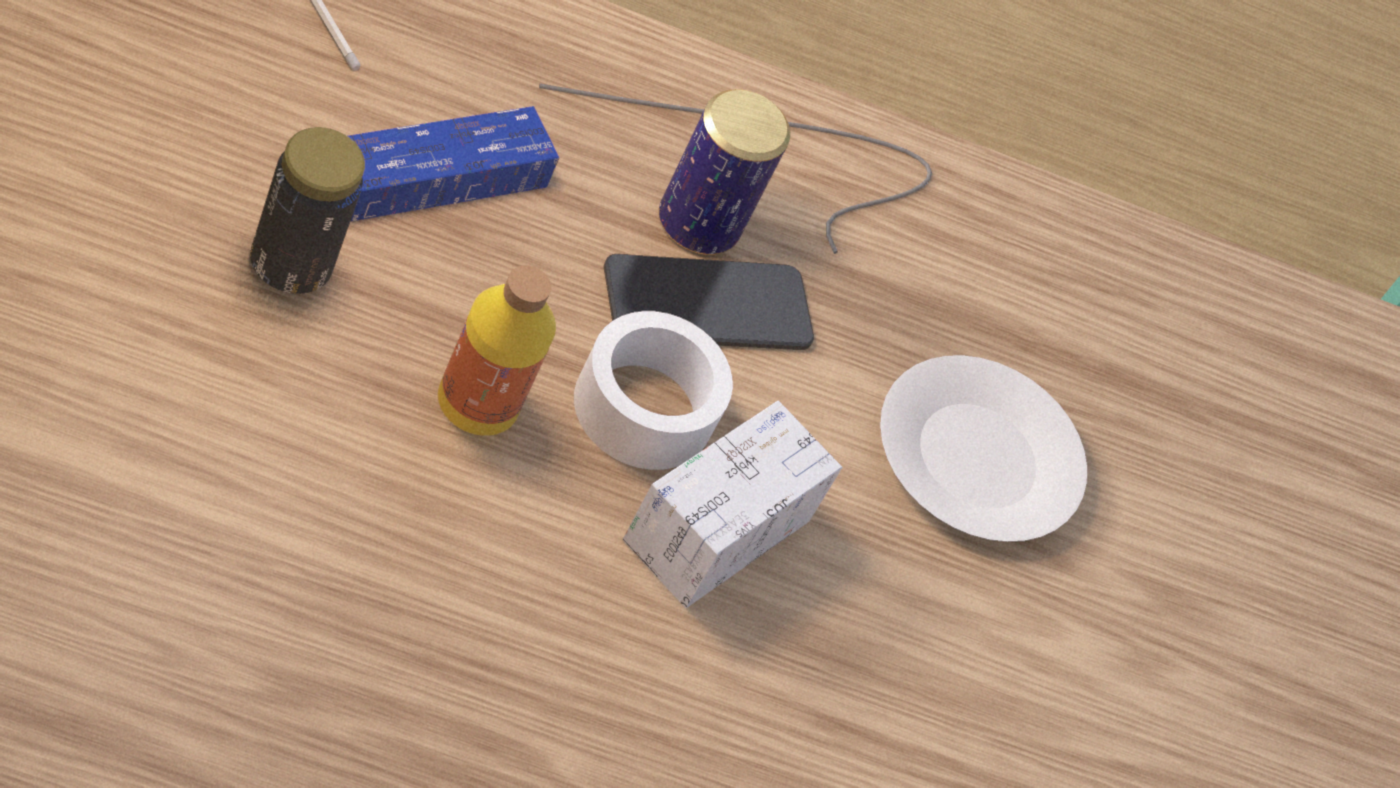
Prompt: Is the camera more than 5 m away from the plate at <983, 448>?
Response: No.

Prompt: Please report the distance between the lens and the spot at pixel <661, 287>.
Response: Roughly 2.2 m.

Prompt: So how far away from us is the box at <731, 503> in this picture?
Response: Roughly 2.1 m.

Prompt: I'm trying to figure out if the spot at pixel <770, 480> or the spot at pixel <903, 148> is closer to the camera. Which?
Response: The spot at pixel <770, 480>.

